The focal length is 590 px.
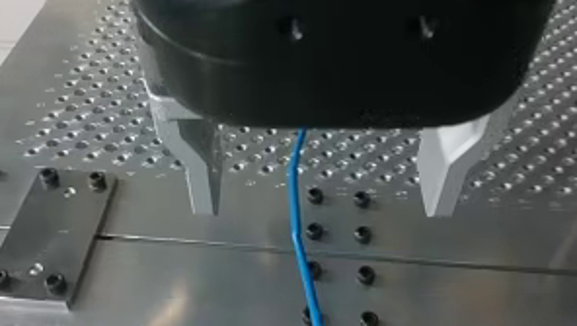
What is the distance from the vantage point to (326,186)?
394 mm

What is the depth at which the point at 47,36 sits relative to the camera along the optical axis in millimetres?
510

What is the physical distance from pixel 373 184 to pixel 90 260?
18.5 centimetres

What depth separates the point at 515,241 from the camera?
36.6 centimetres

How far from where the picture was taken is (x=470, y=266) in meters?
0.35

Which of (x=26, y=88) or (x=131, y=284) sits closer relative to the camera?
(x=131, y=284)

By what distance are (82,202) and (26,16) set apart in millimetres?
1447

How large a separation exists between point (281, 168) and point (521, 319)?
0.17m

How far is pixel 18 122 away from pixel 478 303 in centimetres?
33.3

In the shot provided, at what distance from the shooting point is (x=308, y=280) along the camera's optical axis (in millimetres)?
328

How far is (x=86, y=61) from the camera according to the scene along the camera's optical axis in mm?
485

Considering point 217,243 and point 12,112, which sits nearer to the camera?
point 217,243

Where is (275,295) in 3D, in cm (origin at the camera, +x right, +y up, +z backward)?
(-0.7, -7.4, -32.7)

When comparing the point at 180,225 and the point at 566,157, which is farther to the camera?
the point at 566,157

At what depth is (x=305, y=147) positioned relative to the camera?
1.383ft

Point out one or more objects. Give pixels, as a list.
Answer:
- blue cable [303, 264]

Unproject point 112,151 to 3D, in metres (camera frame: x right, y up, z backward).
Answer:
(-0.122, 0.008, -0.408)

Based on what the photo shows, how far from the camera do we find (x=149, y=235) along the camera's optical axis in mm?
354
